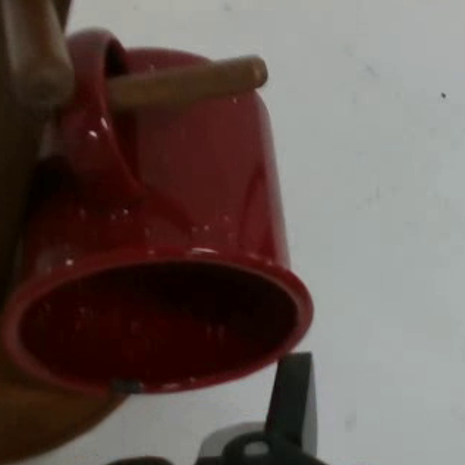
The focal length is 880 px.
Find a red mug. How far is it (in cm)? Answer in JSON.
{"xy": [159, 286], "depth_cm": 33.2}
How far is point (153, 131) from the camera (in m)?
0.276
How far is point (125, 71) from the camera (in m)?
0.273
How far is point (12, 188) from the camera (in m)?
0.262
